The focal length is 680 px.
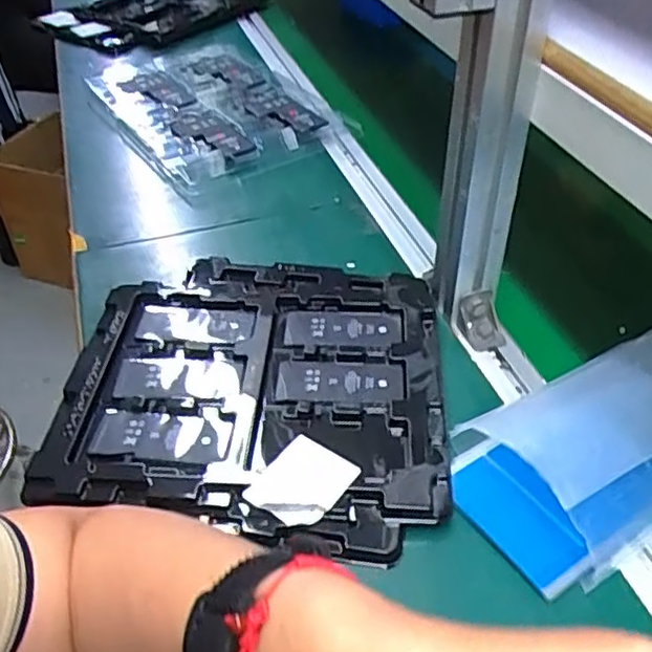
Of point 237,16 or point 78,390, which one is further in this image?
point 237,16

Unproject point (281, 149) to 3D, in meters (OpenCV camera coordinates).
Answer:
(-0.050, -0.199, 0.764)

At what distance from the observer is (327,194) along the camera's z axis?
27.49 inches

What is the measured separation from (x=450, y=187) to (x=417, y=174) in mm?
1052

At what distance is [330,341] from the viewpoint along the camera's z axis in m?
0.529

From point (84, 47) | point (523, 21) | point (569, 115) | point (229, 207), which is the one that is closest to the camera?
point (523, 21)

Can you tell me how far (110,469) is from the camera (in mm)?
441

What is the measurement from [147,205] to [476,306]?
356mm

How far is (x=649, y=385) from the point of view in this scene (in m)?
0.451

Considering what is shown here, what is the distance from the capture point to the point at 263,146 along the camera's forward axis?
0.775 meters

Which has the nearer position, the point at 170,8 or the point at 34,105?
the point at 170,8

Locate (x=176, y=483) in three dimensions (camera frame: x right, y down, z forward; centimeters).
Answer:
(-9.5, 10.0, 43.1)

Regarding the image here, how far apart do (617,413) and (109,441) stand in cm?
33.4

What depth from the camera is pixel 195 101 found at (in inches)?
33.44

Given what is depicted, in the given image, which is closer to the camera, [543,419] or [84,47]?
[543,419]

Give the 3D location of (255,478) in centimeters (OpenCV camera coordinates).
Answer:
(-4.6, 9.8, 43.6)

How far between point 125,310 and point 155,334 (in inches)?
1.43

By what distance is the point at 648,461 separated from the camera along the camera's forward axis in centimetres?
39.9

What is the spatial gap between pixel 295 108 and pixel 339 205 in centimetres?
18.2

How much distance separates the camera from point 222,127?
2.680 ft

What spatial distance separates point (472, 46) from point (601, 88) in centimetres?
8.7

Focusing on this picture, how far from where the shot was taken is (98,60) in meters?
1.003

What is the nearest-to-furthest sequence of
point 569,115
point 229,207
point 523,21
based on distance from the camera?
point 523,21 → point 569,115 → point 229,207
